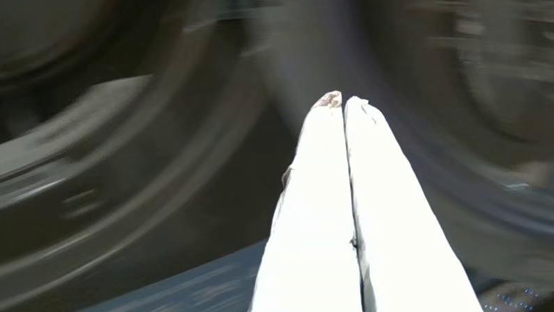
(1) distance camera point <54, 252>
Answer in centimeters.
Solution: 38.2cm
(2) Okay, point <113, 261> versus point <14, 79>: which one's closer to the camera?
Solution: point <14, 79>
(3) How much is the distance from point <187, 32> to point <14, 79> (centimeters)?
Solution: 13.3cm
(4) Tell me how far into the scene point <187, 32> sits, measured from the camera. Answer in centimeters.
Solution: 38.1cm
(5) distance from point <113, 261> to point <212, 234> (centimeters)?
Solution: 9.8cm
